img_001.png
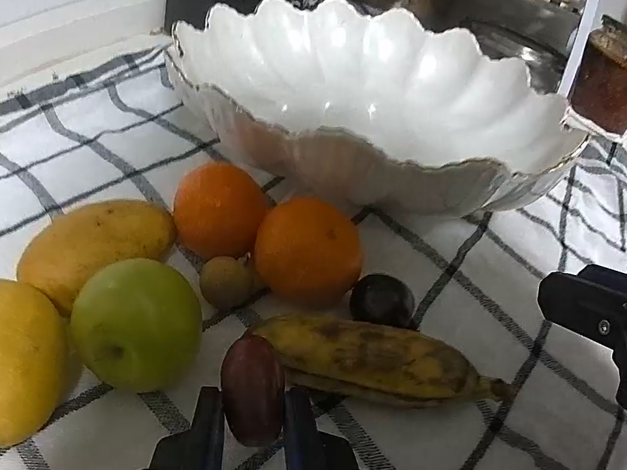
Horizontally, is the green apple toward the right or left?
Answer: left
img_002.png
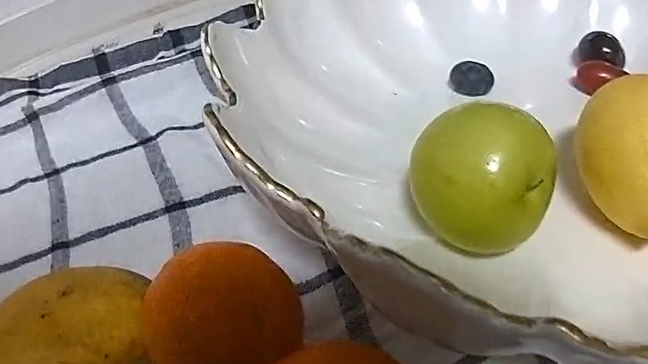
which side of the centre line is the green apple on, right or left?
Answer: right
